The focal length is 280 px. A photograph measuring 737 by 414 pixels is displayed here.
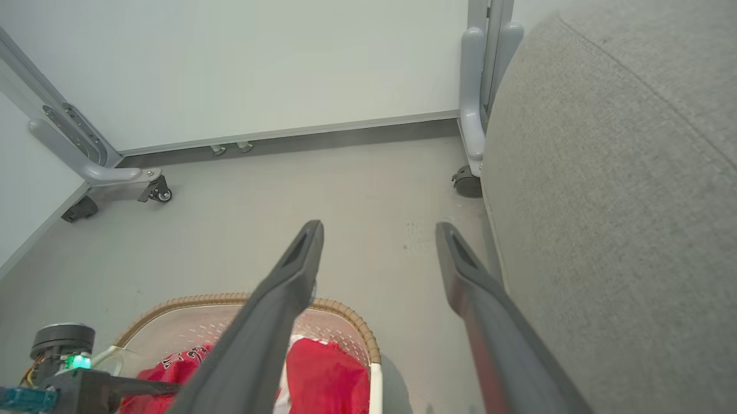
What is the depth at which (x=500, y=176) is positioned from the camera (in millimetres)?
309

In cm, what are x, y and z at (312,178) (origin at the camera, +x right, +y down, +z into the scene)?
(-12.8, -6.4, 66.6)

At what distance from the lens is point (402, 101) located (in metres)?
0.61

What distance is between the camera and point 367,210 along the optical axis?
564 millimetres

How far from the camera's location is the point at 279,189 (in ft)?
2.17

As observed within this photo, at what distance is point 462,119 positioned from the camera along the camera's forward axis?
0.58 m

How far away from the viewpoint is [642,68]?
0.16 meters

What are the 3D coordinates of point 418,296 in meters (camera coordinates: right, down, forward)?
(0.079, 0.138, 0.428)

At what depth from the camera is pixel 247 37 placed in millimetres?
541

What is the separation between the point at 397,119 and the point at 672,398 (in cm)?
61.0

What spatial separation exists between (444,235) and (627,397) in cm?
12.4

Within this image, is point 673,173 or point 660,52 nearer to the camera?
point 673,173

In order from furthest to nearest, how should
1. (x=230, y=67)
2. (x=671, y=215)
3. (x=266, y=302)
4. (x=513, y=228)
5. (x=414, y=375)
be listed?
(x=230, y=67) > (x=414, y=375) > (x=513, y=228) > (x=671, y=215) > (x=266, y=302)

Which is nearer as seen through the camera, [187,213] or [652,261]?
[652,261]

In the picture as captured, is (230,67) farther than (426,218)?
Yes

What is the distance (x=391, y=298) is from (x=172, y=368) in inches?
11.31

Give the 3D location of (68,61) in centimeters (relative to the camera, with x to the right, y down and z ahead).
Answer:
(-66.9, -32.5, 59.3)

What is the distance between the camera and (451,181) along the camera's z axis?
57.9 centimetres

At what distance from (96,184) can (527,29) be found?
40.09 inches

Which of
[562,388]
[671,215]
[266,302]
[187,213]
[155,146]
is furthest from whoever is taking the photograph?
[155,146]

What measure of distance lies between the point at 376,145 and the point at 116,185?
2.340ft

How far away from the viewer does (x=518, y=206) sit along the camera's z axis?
25.4 centimetres

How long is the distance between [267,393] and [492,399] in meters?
0.05
